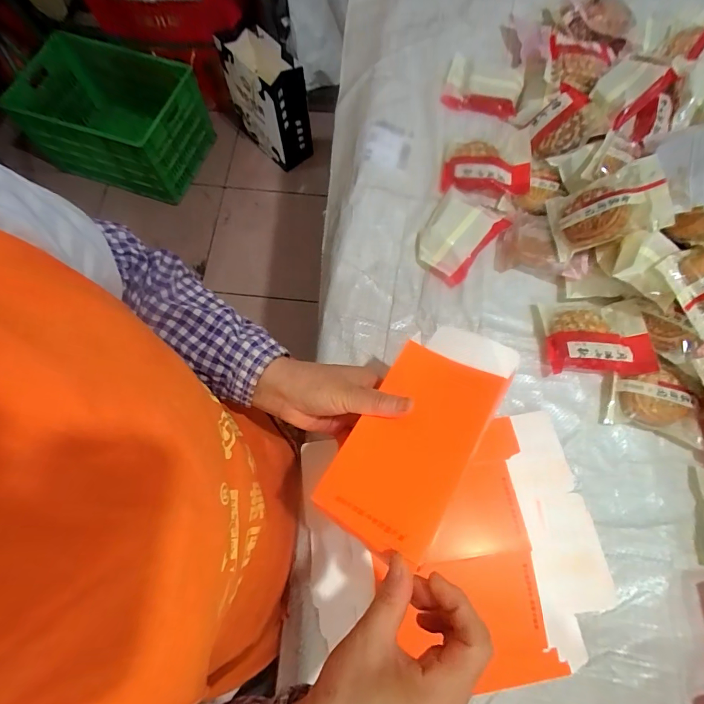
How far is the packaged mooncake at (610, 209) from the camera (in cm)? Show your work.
Endpoints: (550, 228), (668, 187)
Real span: about 15.1 cm
Span in the image = sqrt((668 - 550)^2 + (228 - 187)^2) = 125 px
Focal length: about 390 px
Distance from the camera = focal length * real span / span in the image = 390 * 15.1 / 125 = 47.1 cm
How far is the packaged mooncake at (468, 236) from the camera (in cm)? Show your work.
Endpoints: (490, 207), (439, 278)
Real span: about 11.7 cm
Span in the image = sqrt((490 - 439)^2 + (278 - 207)^2) = 87 px
Distance from the camera = focal length * real span / span in the image = 390 * 11.7 / 87 = 52.4 cm
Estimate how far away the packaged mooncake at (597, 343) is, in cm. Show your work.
Endpoints: (540, 345), (655, 349)
Real span: about 14.1 cm
Span in the image = sqrt((655 - 540)^2 + (349 - 345)^2) = 115 px
Distance from the camera = focal length * real span / span in the image = 390 * 14.1 / 115 = 47.8 cm
